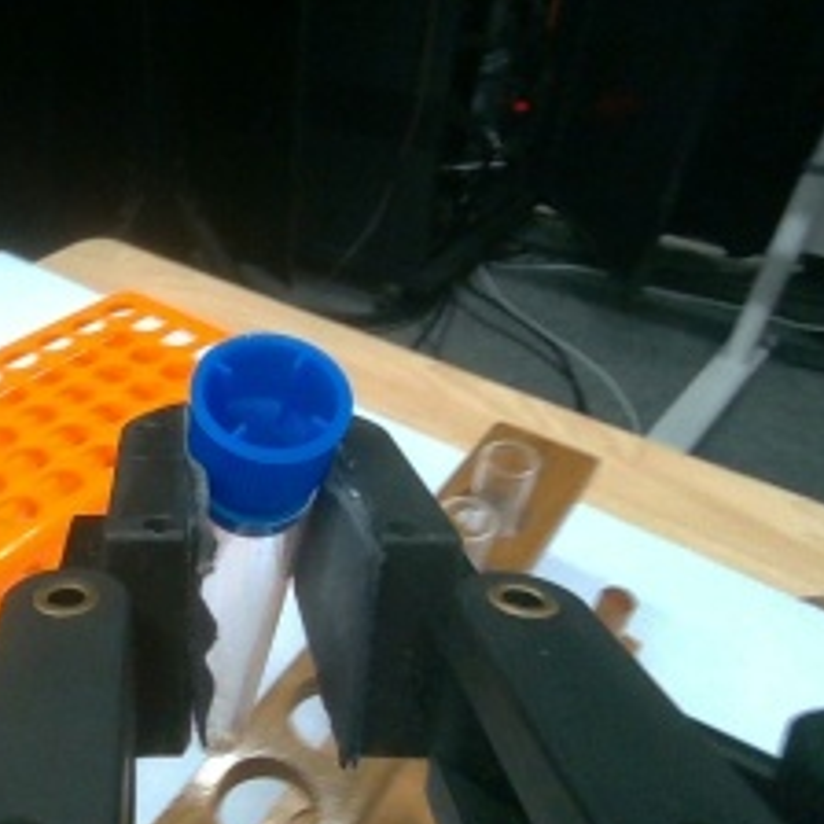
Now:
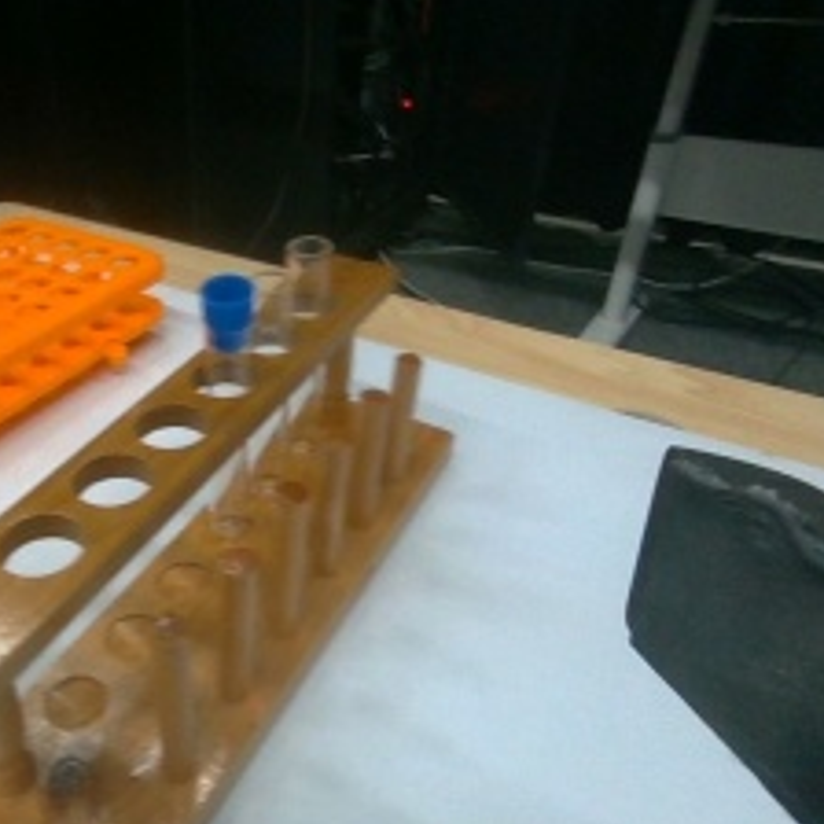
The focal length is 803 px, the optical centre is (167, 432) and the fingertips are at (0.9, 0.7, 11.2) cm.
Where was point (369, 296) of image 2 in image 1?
[571, 494]
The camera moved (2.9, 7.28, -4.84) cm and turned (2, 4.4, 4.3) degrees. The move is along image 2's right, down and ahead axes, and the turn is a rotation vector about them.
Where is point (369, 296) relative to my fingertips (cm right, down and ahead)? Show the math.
Same point in image 1: (571, 494)
Lens distortion: small
Without the rotation = (571, 494) rotated by (-2, -4.4, -4.3) degrees = (502, 492)
Disparity in y = 492 − 296 = 196 px
Pixels from centre = 492 − 432 = 60 px
Depth = (focal length × move down − pixels from centre × move ahead) / disparity = (803 × 7.28 − 60 × (-4.84)) / 196 = (5845.84 − (-290.4)) / 196 = 6136.24 / 196 = 31.3 cm
Right of the camera = (x − centre x) × depth / focal length = (369 − 167) × 31.3 / 803 = 7.9 cm
Down from the camera = (y − centre y) × depth / focal length = (296 − 432) × 31.3 / 803 = -5.3 cm
From the fingertips = (right, down, depth) − fingertips = (7.9, -5.3, 31.3) − (0.9, 0.7, 11.2) = (7.0, -6.0, 20.1) cm
Would closing now pinch that exact spot? no
